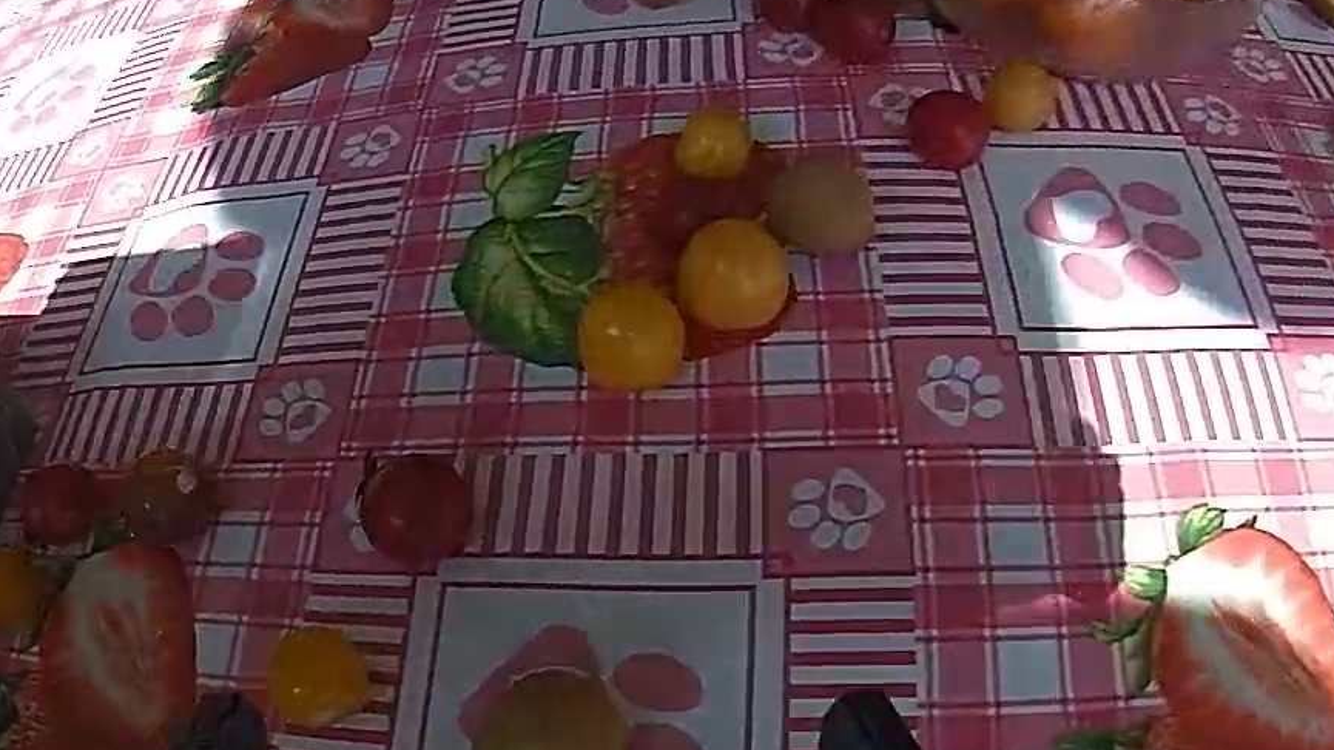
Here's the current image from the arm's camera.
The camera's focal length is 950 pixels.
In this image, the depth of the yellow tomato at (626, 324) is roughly 0.197 meters.
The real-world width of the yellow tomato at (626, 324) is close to 0.023 meters.
